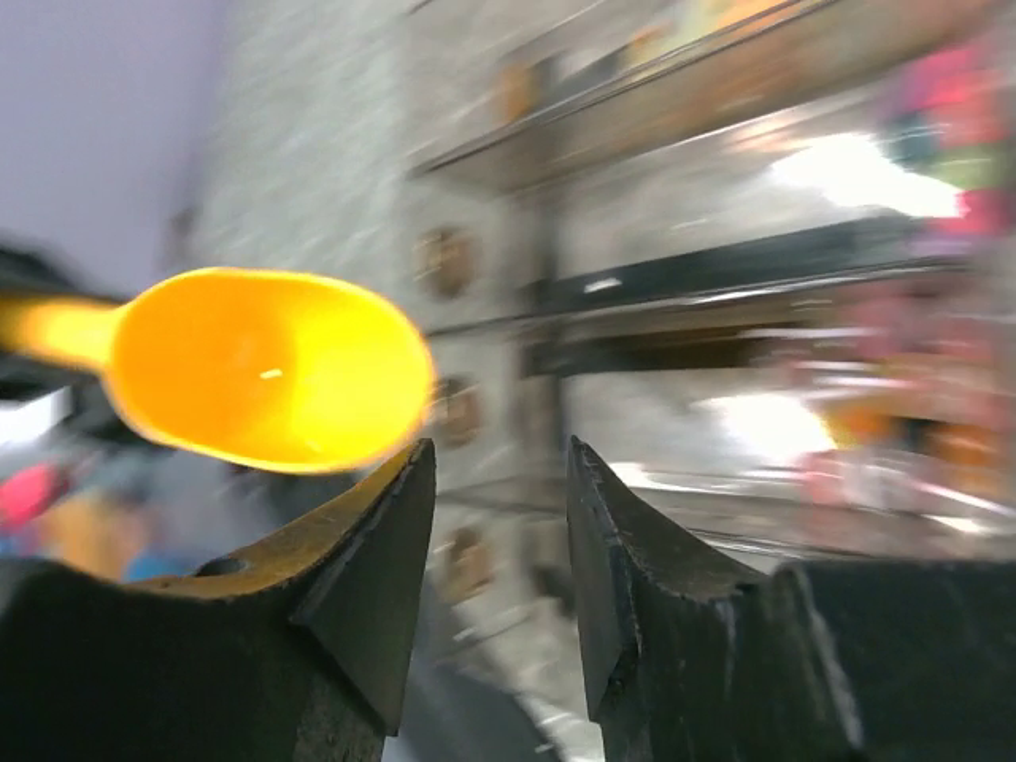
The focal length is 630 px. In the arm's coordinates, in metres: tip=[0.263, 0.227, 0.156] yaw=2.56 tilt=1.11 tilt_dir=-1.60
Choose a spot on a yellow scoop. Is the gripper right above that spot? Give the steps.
Yellow scoop: pixel (262, 369)
Spot straight below the gripper: (773, 423)
Gap right in the picture ≈ -0.100 m
Gap up in the picture ≈ 0.021 m
Picture right, in the arm's axes = (cos(yaw), sin(yaw)) = (cos(2.56), sin(2.56)) = (-0.836, 0.549)
Picture up, in the arm's axes = (-sin(yaw), cos(yaw)) = (-0.549, -0.836)
Move = gap right × picture right + gap up × picture up = -0.100 × (-0.836, 0.549) + 0.021 × (-0.549, -0.836) = (0.072, -0.072) m
Target = tip + move = (0.263, 0.227) + (0.072, -0.072) = (0.335, 0.155) m
Length of the move = √(0.072² + (-0.072)²) = 0.102 m
Lined up (within 0.02 m)? 0.102 ≥ 0.02, so no
